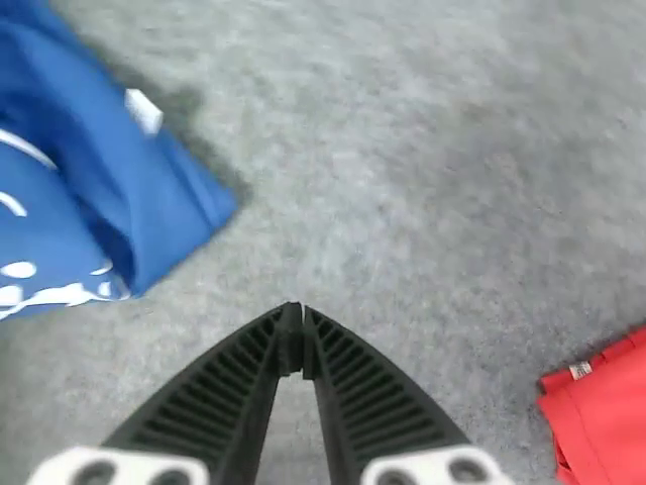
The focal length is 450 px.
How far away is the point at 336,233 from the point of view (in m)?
0.231

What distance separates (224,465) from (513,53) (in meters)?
0.219

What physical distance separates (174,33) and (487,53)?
0.482ft

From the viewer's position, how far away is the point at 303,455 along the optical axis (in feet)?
0.833

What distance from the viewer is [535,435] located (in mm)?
263

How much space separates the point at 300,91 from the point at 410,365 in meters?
0.153

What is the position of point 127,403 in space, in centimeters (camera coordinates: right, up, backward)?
(-10.9, -8.5, -24.2)

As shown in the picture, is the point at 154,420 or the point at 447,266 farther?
the point at 447,266

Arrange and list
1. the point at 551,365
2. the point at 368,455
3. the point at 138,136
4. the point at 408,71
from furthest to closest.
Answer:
the point at 551,365 → the point at 408,71 → the point at 138,136 → the point at 368,455

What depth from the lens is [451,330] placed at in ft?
0.805

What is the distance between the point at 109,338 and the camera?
0.766 ft

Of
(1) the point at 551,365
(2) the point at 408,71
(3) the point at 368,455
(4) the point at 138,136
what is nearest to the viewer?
(3) the point at 368,455

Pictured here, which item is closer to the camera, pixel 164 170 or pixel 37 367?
pixel 164 170

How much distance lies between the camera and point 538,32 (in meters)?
0.219

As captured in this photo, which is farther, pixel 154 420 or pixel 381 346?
pixel 381 346

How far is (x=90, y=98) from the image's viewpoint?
19.0cm

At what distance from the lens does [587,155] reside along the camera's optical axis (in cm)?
23.1

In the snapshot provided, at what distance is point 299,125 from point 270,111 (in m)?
0.015

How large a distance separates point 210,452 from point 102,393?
19.3cm

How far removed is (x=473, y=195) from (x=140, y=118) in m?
0.160

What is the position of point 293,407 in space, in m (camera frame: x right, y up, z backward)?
(-0.022, -0.090, -0.248)

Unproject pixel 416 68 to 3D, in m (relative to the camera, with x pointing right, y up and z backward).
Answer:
(0.040, 0.084, -0.219)

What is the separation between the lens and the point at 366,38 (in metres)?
0.215
